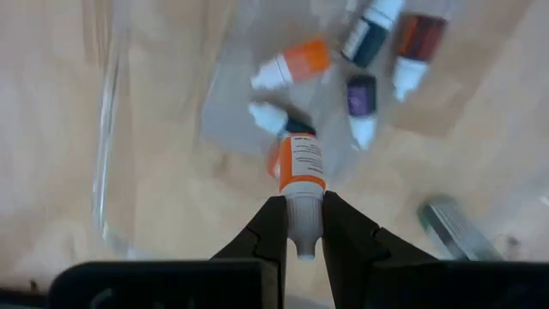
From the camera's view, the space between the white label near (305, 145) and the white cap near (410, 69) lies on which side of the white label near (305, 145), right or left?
right
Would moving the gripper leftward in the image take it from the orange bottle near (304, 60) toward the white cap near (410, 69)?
no
